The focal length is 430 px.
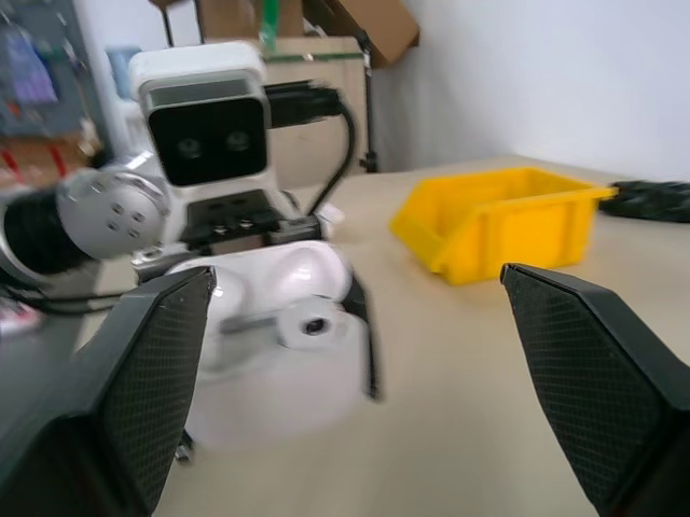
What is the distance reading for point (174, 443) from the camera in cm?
7.6

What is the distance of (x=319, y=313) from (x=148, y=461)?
0.053m

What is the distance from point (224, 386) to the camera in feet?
0.355

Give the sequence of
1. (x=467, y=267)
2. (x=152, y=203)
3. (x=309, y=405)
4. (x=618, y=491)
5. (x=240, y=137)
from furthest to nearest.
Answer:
(x=467, y=267) → (x=152, y=203) → (x=240, y=137) → (x=309, y=405) → (x=618, y=491)

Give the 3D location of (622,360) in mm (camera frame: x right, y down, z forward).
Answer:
(42, 15, 62)

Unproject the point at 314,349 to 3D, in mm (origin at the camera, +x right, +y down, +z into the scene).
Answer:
(-6, 24, 109)

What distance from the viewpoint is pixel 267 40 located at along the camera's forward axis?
3.065 feet

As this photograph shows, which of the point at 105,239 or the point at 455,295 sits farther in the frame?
the point at 455,295

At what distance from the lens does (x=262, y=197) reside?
0.606ft

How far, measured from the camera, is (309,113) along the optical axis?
18.0 cm

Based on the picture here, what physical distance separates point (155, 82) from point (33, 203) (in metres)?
0.171

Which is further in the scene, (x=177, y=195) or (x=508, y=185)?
(x=508, y=185)

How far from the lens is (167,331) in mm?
75

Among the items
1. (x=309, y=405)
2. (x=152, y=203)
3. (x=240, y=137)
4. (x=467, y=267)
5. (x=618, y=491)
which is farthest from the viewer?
(x=467, y=267)

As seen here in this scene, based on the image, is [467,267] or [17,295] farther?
[467,267]

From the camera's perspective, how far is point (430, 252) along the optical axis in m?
0.407

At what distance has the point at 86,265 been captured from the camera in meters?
0.283

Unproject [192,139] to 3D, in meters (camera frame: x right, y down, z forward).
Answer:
(-0.053, -0.043, 0.154)

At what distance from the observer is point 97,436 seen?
59mm

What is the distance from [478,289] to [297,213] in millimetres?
273

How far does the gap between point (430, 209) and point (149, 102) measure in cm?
36.5

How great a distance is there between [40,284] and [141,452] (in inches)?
10.63

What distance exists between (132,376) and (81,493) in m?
0.018
